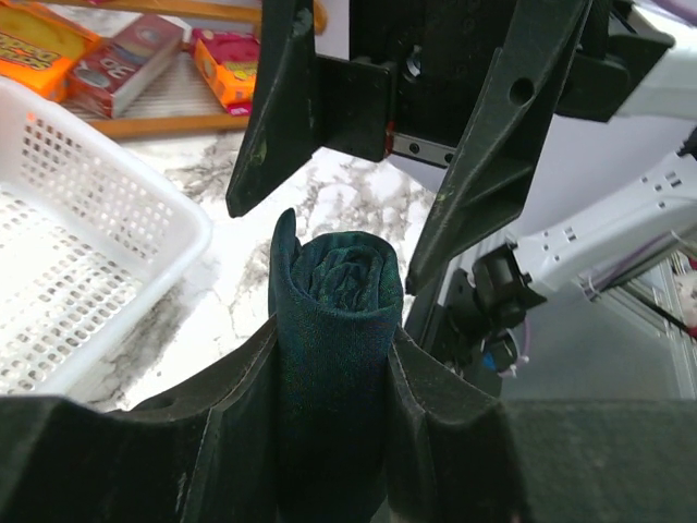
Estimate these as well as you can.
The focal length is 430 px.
Prompt: Find the distance between point [472, 94] and the camera. (Unit: mm)
Response: 196 mm or so.

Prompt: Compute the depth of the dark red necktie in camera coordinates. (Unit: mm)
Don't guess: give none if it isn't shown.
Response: none

Prompt: Estimate the camera's range to the dark teal-navy fabric necktie. (Unit: mm)
Don't guess: give none if it isn't shown.
Response: Close to 96 mm.

Prompt: Which of these is closer to the viewer: point [88, 473] or point [46, 119]?
Response: That's point [88, 473].

